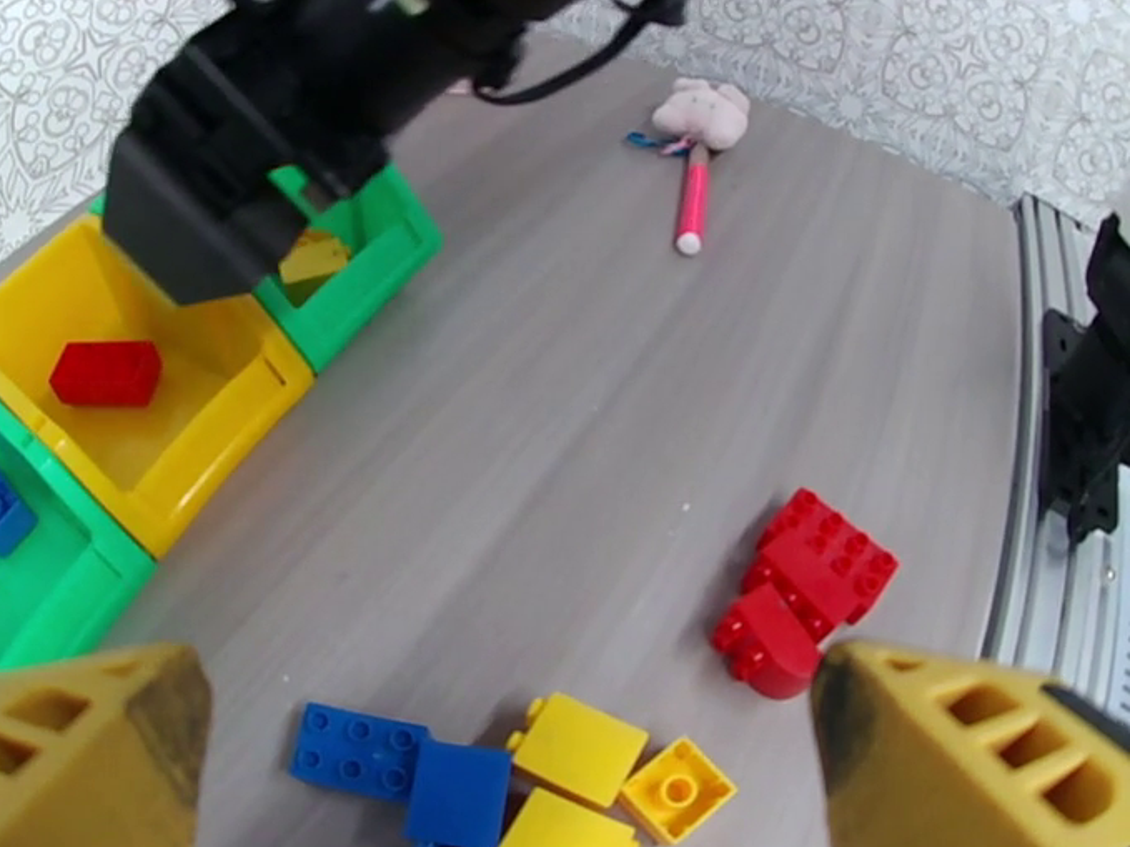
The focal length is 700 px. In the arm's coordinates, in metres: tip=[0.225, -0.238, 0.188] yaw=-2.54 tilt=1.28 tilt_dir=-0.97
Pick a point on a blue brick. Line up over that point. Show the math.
Blue brick: at (4, 521)
Spot straight below the gripper: (501, 820)
Gap right in the picture ≈ -0.247 m
Gap up in the picture ≈ 0.107 m
Picture right, in the arm's axes = (cos(yaw), sin(yaw)) = (cos(-2.54), sin(-2.54)) = (-0.824, -0.566)
Picture up, in the arm's axes = (-sin(yaw), cos(yaw)) = (0.566, -0.824)
Move = gap right × picture right + gap up × picture up = -0.247 × (-0.824, -0.566) + 0.107 × (0.566, -0.824) = (0.264, 0.052) m
Target = tip + move = (0.225, -0.238) + (0.264, 0.052) = (0.489, -0.186) m
Distance to move = √(0.264² + 0.052²) = 0.269 m
Lined up to begin with (within 0.02 m)? 0.269 ≥ 0.02, so no
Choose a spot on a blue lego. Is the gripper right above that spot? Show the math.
Blue lego: at (355, 752)
Spot straight below the gripper: (501, 820)
Gap right in the picture ≈ -0.052 m
Gap up in the picture ≈ 0.026 m
Picture right, in the arm's axes = (cos(yaw), sin(yaw)) = (cos(-2.54), sin(-2.54)) = (-0.824, -0.566)
Picture up, in the arm's axes = (-sin(yaw), cos(yaw)) = (0.566, -0.824)
Move = gap right × picture right + gap up × picture up = -0.052 × (-0.824, -0.566) + 0.026 × (0.566, -0.824) = (0.058, 0.008) m
Target = tip + move = (0.225, -0.238) + (0.058, 0.008) = (0.283, -0.230) m
Distance to move = √(0.058² + 0.008²) = 0.059 m
Lined up (within 0.02 m)? 0.059 ≥ 0.02, so no
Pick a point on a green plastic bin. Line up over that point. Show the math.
Green plastic bin: at (55, 594)
Spot straight below the gripper: (501, 820)
Gap right in the picture ≈ -0.183 m
Gap up in the picture ≈ 0.066 m
Picture right, in the arm's axes = (cos(yaw), sin(yaw)) = (cos(-2.54), sin(-2.54)) = (-0.824, -0.566)
Picture up, in the arm's axes = (-sin(yaw), cos(yaw)) = (0.566, -0.824)
Move = gap right × picture right + gap up × picture up = -0.183 × (-0.824, -0.566) + 0.066 × (0.566, -0.824) = (0.188, 0.049) m
Target = tip + move = (0.225, -0.238) + (0.188, 0.049) = (0.413, -0.189) m
Distance to move = √(0.188² + 0.049²) = 0.194 m
Lined up to begin with (within 0.02 m)? 0.194 ≥ 0.02, so no
